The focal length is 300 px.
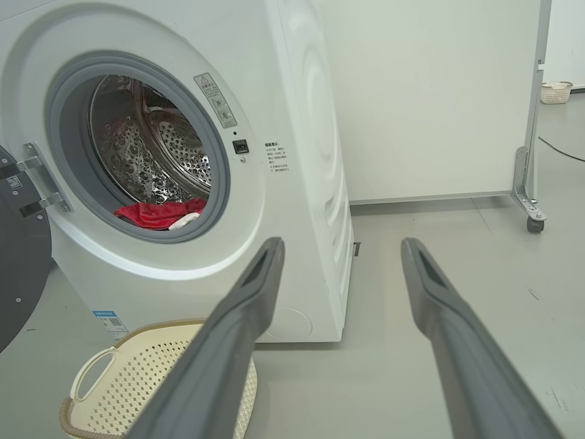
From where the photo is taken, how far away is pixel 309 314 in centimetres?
61.3

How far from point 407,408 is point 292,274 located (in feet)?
1.065

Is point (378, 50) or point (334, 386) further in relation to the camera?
point (378, 50)

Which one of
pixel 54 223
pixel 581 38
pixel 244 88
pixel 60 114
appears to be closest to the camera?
pixel 244 88

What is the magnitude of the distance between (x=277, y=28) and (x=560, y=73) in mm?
3301

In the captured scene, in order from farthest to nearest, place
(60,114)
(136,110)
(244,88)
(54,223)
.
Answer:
(136,110) > (54,223) > (60,114) > (244,88)

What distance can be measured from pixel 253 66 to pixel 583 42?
3.391 metres

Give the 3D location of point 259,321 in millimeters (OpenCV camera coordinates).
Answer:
(-10, 29, 85)

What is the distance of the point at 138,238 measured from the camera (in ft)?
2.064

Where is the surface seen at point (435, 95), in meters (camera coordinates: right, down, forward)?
(0.435, -0.384, 0.901)

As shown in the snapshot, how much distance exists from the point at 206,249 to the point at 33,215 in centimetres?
29.9

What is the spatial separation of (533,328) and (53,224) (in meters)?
1.018

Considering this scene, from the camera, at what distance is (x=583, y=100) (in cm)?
214.2

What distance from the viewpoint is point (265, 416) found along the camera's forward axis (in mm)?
556

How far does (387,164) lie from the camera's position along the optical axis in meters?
1.038

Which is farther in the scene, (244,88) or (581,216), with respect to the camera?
(581,216)

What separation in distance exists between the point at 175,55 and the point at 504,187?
1039 mm

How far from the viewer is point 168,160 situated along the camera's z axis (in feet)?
2.918

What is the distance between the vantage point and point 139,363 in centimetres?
64.3

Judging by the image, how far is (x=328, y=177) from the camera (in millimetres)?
661

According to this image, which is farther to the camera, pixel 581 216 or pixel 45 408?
pixel 581 216

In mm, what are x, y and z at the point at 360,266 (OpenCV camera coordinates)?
(207, 142, 912)

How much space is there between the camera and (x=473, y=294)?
0.701 meters
